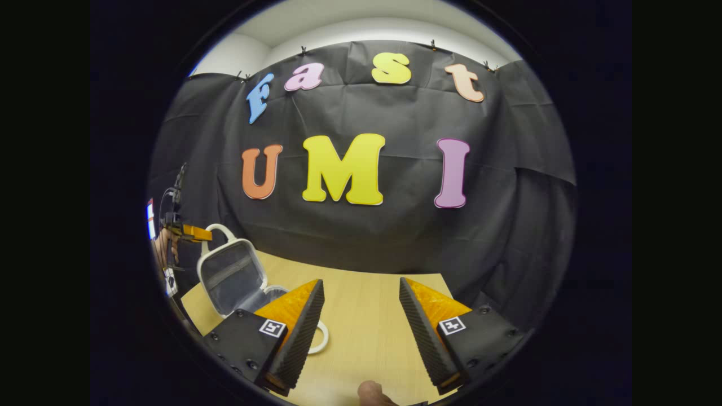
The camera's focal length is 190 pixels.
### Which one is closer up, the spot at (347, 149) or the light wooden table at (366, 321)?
The light wooden table at (366, 321).

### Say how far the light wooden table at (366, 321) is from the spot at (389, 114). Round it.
Roughly 89 cm.

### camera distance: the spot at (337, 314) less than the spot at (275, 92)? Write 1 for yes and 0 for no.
1

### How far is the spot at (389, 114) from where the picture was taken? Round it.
Roughly 64 cm.

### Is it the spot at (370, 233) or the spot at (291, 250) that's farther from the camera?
The spot at (291, 250).

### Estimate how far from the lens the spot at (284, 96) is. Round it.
Roughly 72 cm.

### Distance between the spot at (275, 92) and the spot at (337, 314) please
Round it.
Roughly 126 cm.

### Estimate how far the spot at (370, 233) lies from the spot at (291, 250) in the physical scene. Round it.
Roughly 43 cm.

